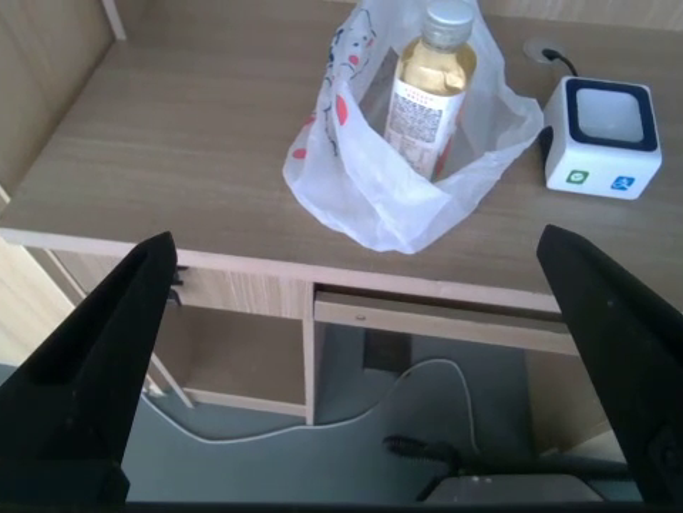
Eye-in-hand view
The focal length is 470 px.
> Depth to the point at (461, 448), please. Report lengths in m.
0.989 meters
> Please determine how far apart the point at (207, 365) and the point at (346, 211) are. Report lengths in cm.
64.3 centimeters
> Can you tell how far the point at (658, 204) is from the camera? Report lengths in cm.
49.3 centimeters
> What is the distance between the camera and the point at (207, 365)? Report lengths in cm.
93.0 centimeters
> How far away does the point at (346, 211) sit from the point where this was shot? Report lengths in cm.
40.9 centimeters
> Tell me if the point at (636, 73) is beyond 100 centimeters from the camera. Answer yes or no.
no
